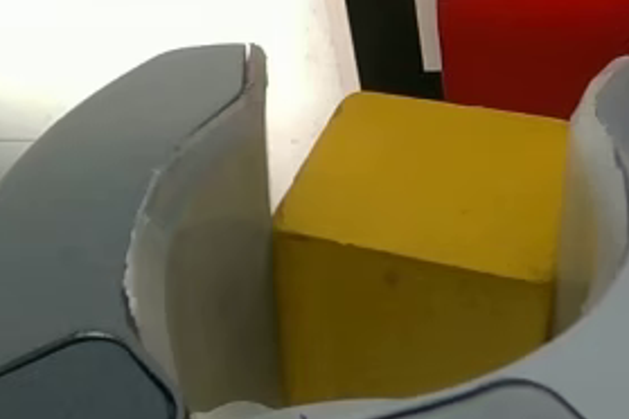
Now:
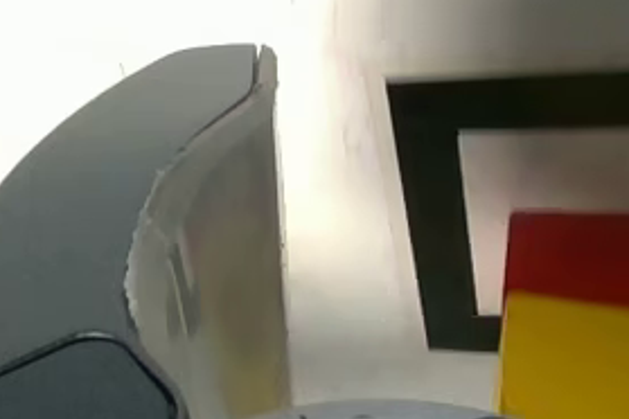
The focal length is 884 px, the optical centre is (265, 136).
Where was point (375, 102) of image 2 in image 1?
out of view
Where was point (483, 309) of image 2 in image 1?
[427, 62]
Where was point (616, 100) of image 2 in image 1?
out of view
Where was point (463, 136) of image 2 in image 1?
out of view
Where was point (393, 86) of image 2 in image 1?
out of view
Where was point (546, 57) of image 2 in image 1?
out of view
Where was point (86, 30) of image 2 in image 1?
out of view
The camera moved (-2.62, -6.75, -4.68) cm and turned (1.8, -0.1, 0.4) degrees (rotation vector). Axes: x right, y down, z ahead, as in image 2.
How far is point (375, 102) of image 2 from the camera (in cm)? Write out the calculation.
In image 1: out of view, so can't triangulate
Depth by eye ≈ 24.7 cm
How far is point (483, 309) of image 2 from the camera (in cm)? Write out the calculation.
In image 1: (427, 62)
Lens distortion: small
Without the rotation = (427, 62) rotated by (-1.8, 0.1, -0.4) degrees = (428, 89)
Shift in y = 89 - 309 = -220 px
Pixels from centre = 89 - 136 = -47 px
Depth = (focal length * move down - pixels from centre * move ahead) / shift = (884 * (-6.75) - (-47) * (-4.68)) / (-220) = (-5967 - 219.96) / (-220) = -6186.96 / (-220) = 28.1 cm
